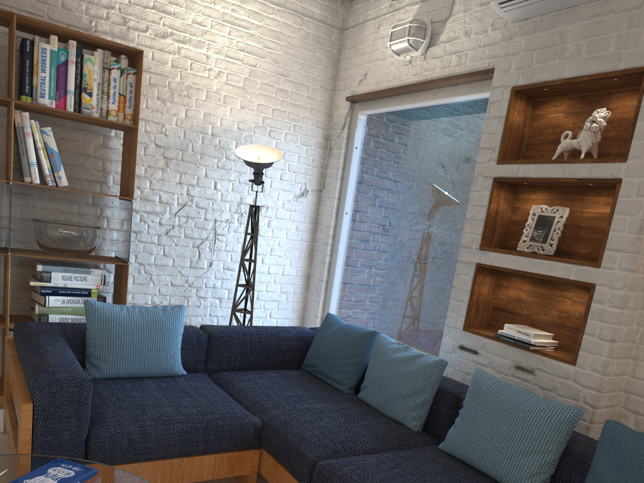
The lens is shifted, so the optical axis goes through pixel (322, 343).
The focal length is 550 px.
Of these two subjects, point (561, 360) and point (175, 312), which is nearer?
point (561, 360)

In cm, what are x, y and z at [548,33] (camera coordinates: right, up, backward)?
(106, 145, -257)

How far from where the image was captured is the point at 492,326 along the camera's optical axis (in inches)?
120

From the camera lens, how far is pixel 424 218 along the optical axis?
143 inches

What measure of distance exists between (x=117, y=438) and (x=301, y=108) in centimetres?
305

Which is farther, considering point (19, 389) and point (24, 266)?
point (24, 266)

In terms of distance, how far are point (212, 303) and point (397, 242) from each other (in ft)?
4.90

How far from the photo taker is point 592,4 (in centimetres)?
239

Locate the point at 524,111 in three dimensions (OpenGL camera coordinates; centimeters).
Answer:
(104, 119, -280)

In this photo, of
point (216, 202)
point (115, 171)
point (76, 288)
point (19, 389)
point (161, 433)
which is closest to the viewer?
point (19, 389)

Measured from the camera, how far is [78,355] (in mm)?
2854

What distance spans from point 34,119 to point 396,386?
107 inches

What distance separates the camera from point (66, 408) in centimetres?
212

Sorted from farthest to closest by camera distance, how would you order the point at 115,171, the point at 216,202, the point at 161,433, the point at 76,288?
the point at 216,202, the point at 115,171, the point at 76,288, the point at 161,433

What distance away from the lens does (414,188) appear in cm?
372

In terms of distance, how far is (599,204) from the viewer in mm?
2537

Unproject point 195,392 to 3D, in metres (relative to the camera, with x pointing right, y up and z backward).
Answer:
(-0.65, -0.25, -2.80)

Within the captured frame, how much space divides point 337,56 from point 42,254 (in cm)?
268

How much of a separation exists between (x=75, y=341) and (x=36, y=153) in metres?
1.23

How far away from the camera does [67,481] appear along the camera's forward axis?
1.75 metres

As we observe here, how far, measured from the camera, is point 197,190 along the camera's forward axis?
3.99 meters

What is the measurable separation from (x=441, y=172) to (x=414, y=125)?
46cm
